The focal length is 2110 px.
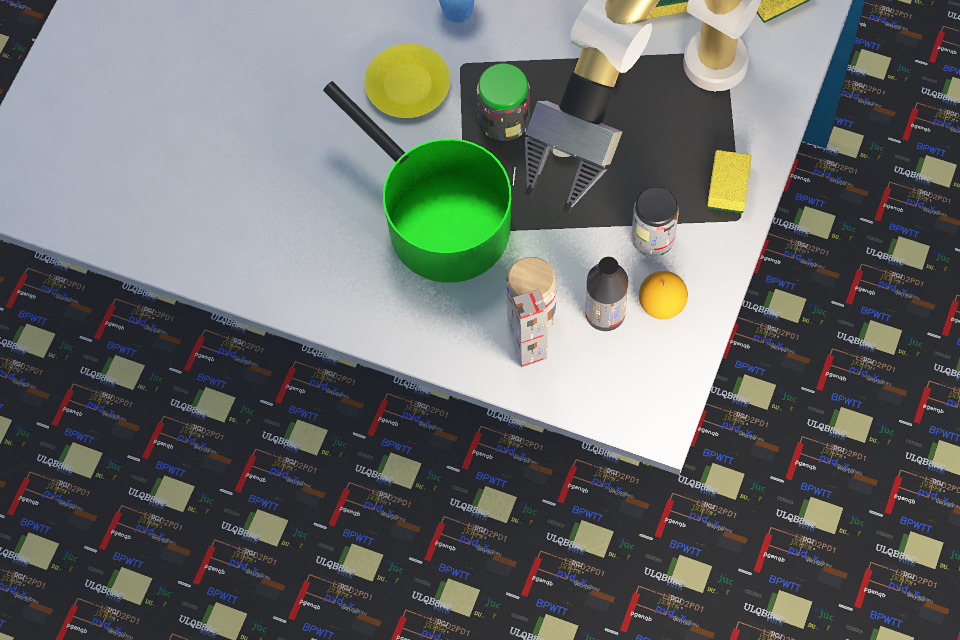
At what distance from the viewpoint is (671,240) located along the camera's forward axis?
3316 millimetres

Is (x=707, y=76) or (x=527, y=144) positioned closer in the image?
(x=527, y=144)

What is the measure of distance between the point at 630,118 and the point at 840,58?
0.64 metres

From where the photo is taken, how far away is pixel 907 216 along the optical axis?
4148mm

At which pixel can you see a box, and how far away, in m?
[530, 327], 3.147 m

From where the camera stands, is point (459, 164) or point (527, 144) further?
point (459, 164)

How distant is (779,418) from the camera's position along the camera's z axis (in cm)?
398.4

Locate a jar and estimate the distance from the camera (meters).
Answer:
(503, 102), 3.336 meters

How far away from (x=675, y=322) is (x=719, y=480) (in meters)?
0.72

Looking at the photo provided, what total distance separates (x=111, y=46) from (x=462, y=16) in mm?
591

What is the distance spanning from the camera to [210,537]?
3920mm

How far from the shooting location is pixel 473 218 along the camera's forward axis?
337.9cm

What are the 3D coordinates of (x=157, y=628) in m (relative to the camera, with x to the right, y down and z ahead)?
(-0.590, 0.564, 3.852)

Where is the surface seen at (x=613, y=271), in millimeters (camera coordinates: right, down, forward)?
(199, -72, 3147)

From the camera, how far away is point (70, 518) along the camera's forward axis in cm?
394.3

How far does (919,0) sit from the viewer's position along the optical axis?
4.35 meters

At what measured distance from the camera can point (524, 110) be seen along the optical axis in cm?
337.4

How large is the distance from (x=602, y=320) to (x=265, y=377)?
997 mm

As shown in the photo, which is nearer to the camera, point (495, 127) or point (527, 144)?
point (527, 144)
